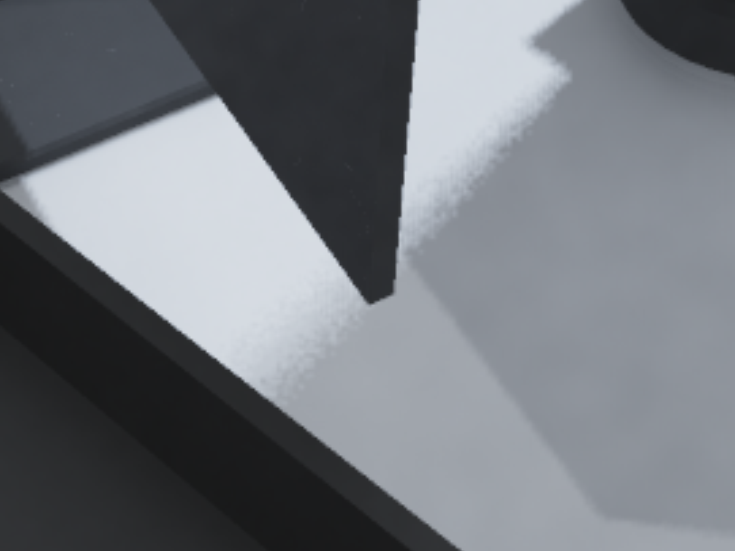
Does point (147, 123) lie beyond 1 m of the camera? no
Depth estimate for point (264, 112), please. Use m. 0.445
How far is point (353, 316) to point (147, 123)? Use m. 0.119
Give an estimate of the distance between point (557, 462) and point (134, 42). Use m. 0.236
